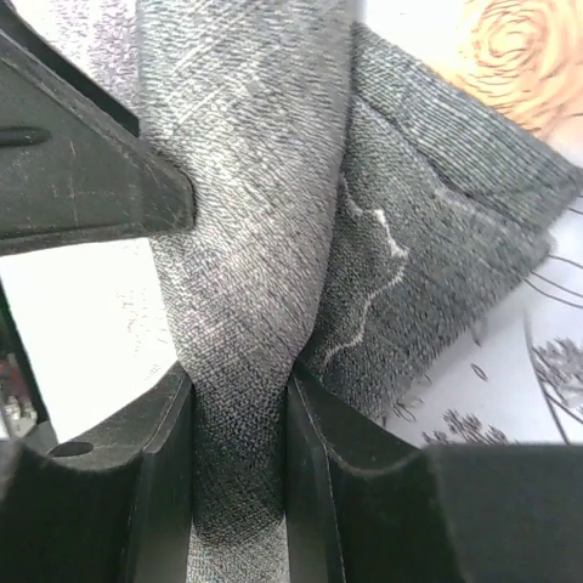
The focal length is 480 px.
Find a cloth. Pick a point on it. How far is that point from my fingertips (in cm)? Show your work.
Where the fingertips would meet: pixel (241, 358), depth ≈ 14.9 cm
Cloth: pixel (364, 193), depth ≈ 12.1 cm
Ahead = object depth − fingertip depth = 12.1 − 14.9 = -2.8 cm
Right of the fingertips ≈ 3.2 cm
Down from the fingertips ≈ -4.5 cm
Distance = √(ahead² + right² + down²) = √((-2.8)² + 3.2² + (-4.5)²) = 6.2 cm
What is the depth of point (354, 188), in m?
0.123
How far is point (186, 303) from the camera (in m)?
0.122
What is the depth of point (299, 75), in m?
0.110
